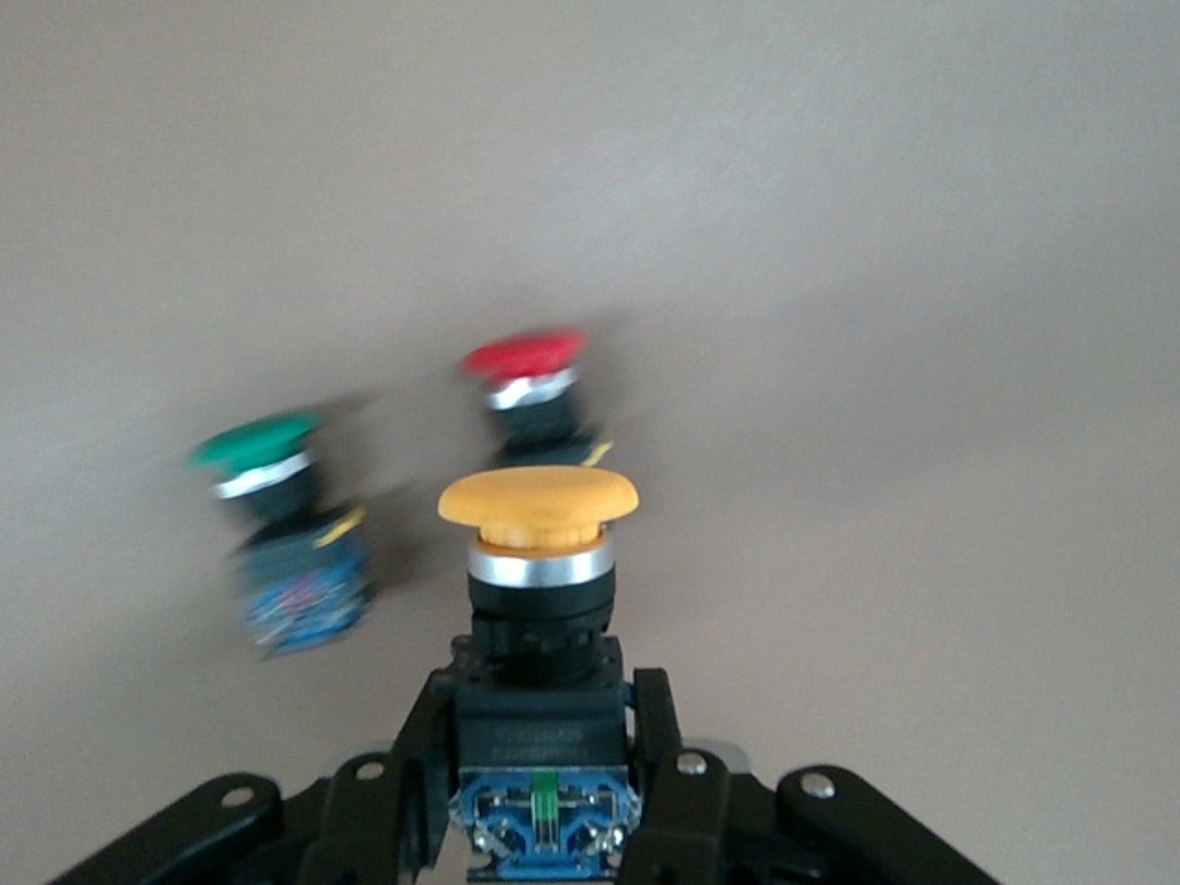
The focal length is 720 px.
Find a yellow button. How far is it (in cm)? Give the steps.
Location: (522, 507)
Edges: (439, 508), (633, 508)
Size in the image = 633 - 439 = 194 px
Actual size ≈ 4.0 cm
Depth = focal length × actual size / size in the image = 720 × 4.0 / 194 = 14.8 cm
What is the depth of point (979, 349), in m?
0.269
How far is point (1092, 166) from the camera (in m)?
0.255
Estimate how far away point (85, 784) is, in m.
0.298
